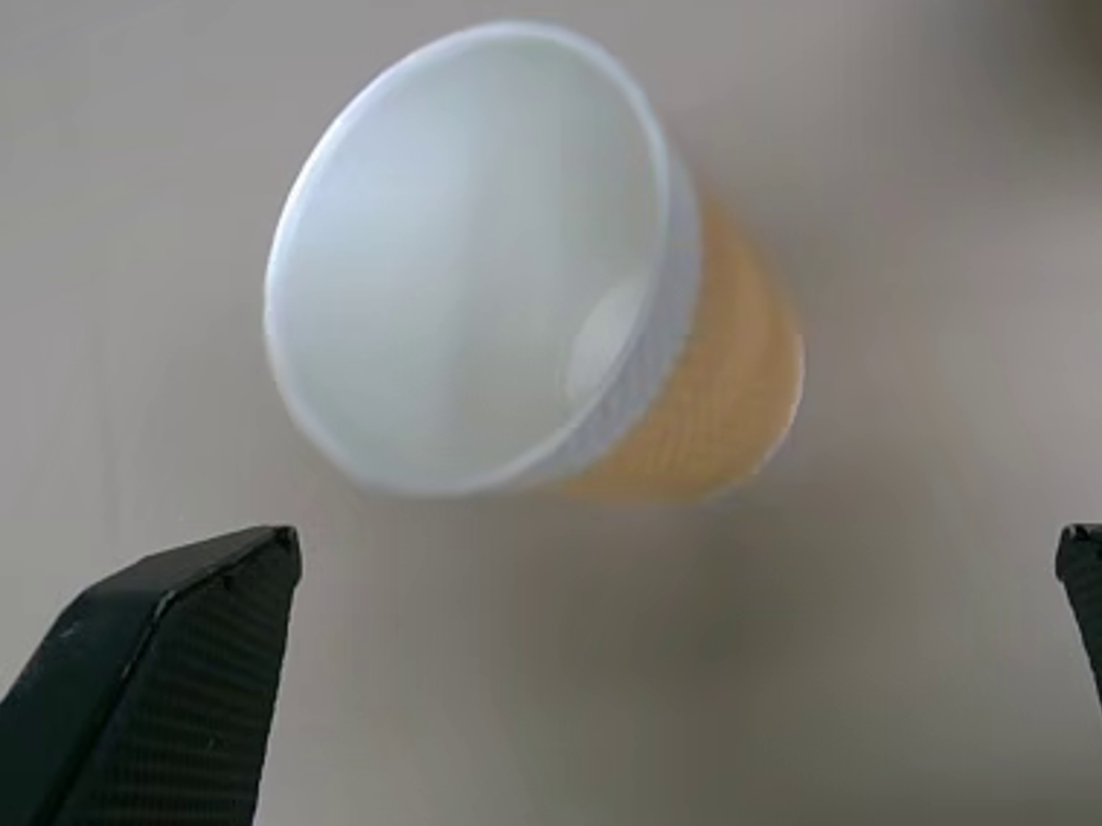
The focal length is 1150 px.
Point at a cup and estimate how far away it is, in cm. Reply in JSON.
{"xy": [513, 301], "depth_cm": 21.2}
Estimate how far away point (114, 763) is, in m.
0.066
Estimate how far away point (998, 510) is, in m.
0.208
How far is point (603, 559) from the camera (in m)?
0.245
